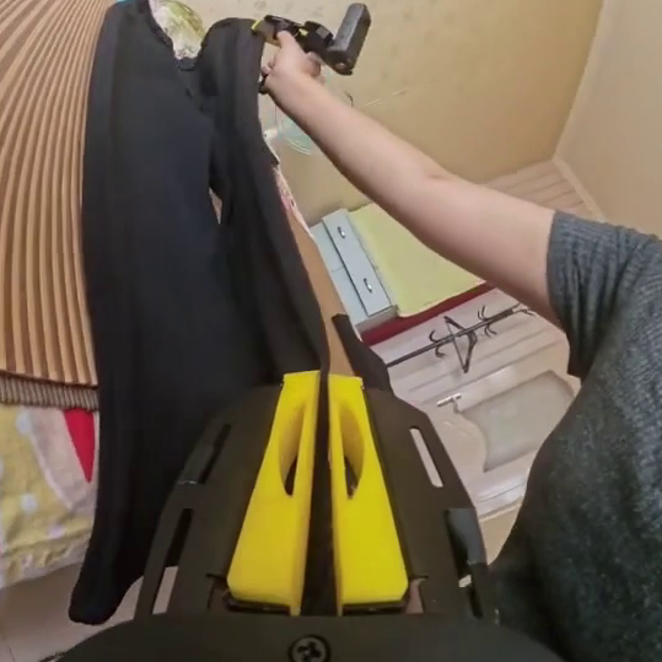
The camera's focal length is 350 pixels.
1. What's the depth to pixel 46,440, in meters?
The depth is 0.124 m.
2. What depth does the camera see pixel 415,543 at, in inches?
Somewhere near 2.5 in.
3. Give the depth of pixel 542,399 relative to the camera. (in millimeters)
Roughly 2600 mm.
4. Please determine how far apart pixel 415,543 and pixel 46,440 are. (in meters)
Roughly 0.165 m.
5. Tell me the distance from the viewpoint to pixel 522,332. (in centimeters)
Depth: 271.1 cm.
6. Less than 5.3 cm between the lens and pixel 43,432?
No
